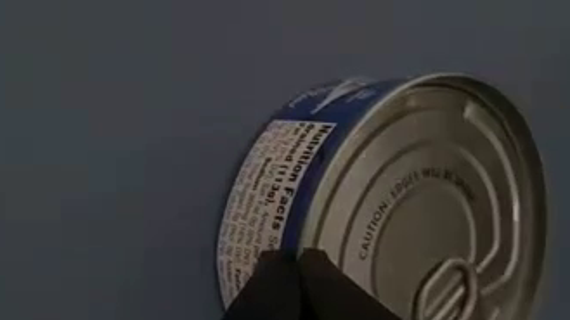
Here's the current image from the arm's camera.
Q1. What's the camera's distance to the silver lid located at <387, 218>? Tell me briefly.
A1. 0.119 meters, roughly.

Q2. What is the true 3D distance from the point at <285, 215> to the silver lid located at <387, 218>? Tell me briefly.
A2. About 0.022 meters apart.

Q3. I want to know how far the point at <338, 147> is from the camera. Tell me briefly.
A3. Looks like 0.111 meters.

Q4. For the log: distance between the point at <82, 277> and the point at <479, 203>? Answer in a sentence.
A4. It's about 0.123 meters.

